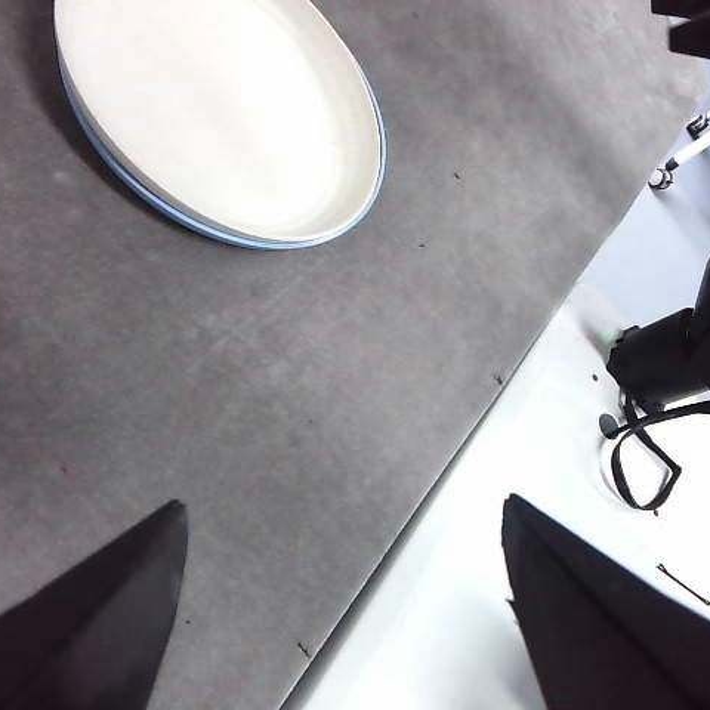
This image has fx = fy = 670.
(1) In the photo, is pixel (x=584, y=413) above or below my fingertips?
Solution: above
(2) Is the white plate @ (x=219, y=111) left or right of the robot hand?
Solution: left
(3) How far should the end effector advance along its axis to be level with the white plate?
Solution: 326 mm
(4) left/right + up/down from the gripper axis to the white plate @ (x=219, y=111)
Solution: left: 78 mm and up: 67 mm
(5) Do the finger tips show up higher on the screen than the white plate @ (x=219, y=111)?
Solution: no
